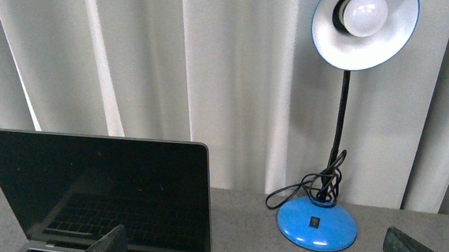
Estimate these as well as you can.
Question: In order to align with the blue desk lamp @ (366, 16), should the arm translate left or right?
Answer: Right.

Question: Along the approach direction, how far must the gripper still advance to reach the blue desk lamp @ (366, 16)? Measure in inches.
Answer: Roughly 12.9 inches.

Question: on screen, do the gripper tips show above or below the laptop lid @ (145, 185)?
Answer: Below.

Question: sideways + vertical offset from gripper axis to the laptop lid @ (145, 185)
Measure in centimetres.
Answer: Left: 10.8 centimetres; down: 15.5 centimetres.

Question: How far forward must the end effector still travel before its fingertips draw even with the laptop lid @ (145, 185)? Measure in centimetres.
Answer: Roughly 25.7 centimetres.

